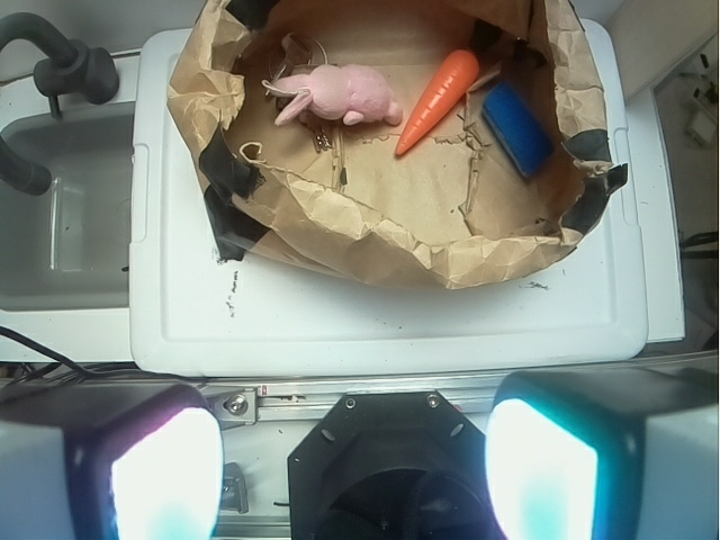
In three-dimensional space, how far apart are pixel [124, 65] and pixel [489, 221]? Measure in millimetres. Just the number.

355

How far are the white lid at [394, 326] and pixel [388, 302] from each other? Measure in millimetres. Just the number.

20

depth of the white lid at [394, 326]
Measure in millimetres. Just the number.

293

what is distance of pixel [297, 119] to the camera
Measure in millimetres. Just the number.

298

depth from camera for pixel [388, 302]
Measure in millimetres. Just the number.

295

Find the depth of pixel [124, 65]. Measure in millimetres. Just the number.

325

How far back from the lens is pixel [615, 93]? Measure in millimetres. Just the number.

293

